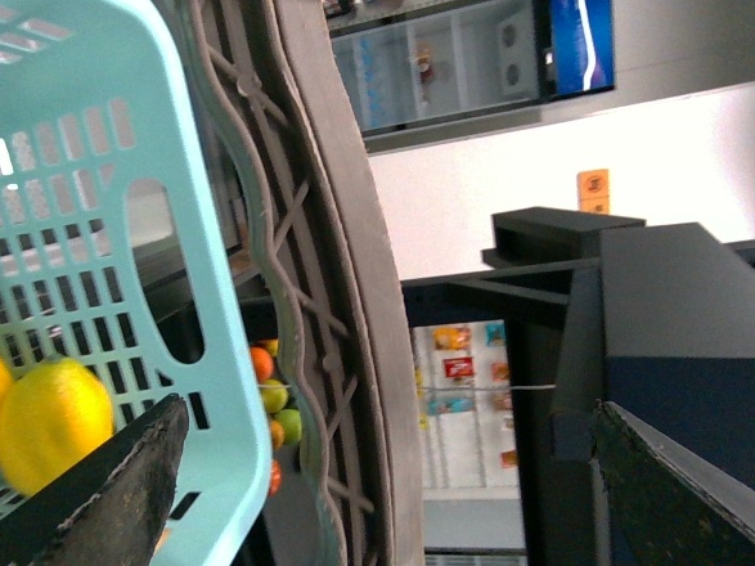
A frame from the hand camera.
(1) What move in the gripper's own frame would carry the fingertips to the light blue basket located at (86,148)?
(1) 5.9 in left, 0.2 in up, 8.3 in forward
(2) 5.9 in right, 0.2 in up, 8.3 in forward
Solution: (1) 5.9 in left, 0.2 in up, 8.3 in forward
